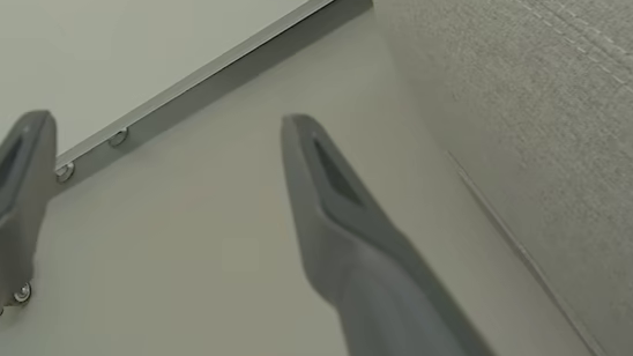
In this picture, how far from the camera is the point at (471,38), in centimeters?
approx. 30.0 centimeters
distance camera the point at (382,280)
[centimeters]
approx. 8.2 centimeters
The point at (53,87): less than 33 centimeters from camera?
nope
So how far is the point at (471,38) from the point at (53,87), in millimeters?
approx. 549 millimeters
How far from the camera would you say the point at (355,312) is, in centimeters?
approx. 8.5 centimeters
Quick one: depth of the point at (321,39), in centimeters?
approx. 78.1 centimeters
